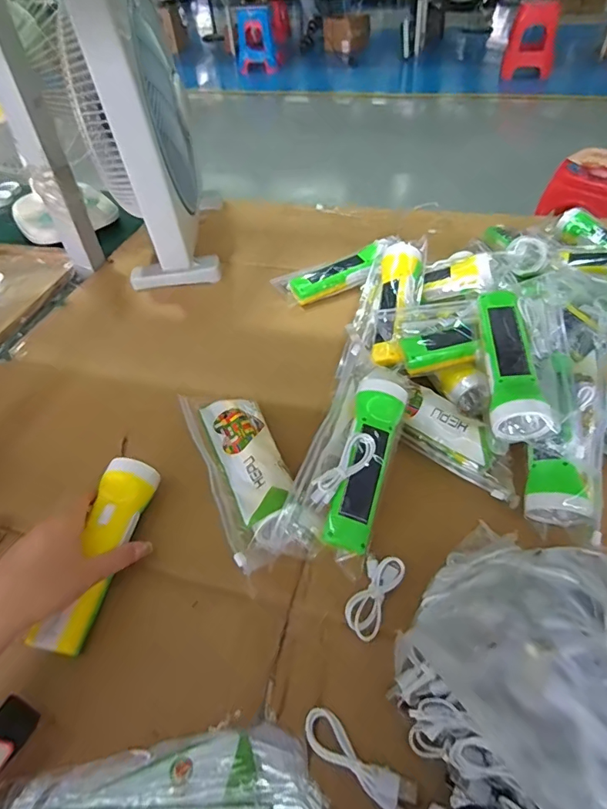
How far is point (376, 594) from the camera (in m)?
0.40
